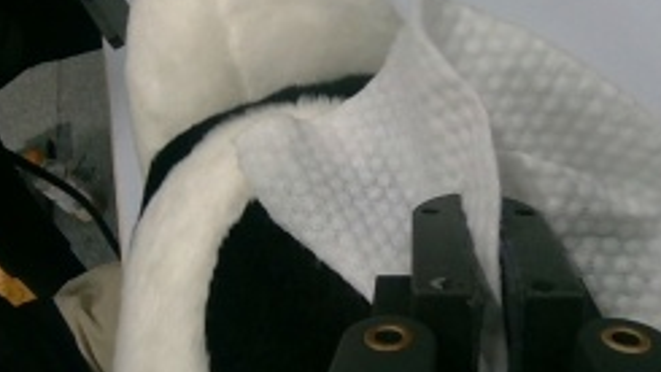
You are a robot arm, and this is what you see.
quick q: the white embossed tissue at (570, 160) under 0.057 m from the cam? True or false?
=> False.
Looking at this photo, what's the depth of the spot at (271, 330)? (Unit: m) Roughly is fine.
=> 0.13 m.
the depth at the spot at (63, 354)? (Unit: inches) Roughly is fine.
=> 16 in.
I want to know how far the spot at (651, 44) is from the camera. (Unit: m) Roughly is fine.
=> 0.30 m.
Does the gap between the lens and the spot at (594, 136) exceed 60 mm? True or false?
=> True.
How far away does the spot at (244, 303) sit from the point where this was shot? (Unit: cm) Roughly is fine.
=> 13 cm.
